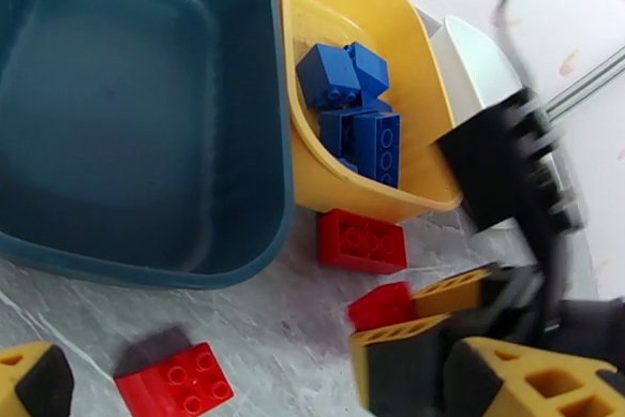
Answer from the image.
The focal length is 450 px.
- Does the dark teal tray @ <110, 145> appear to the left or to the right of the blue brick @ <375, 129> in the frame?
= left
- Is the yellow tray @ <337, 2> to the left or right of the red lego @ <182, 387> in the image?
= right
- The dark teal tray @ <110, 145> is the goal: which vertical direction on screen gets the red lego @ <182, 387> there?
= up
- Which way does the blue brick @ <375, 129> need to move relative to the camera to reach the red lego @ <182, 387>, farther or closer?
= closer
